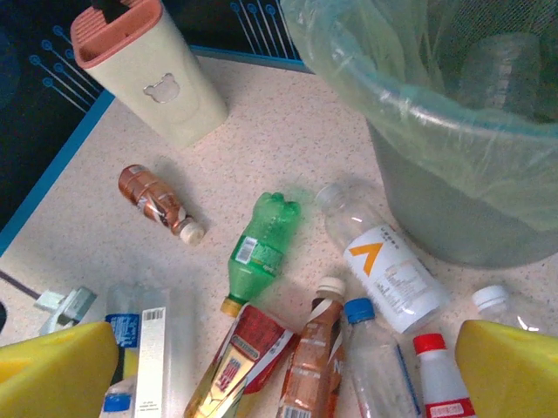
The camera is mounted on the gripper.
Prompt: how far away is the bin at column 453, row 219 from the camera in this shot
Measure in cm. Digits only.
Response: 26.7

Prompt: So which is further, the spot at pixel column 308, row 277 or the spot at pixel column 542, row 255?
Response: spot at pixel column 308, row 277

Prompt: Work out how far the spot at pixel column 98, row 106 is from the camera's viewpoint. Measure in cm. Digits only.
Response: 73.2

